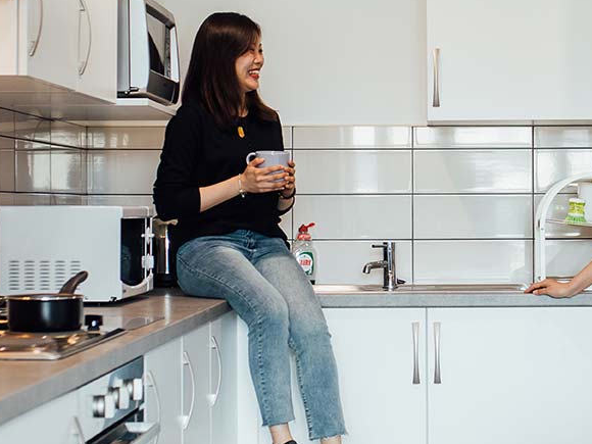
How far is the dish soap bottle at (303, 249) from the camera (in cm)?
338.9
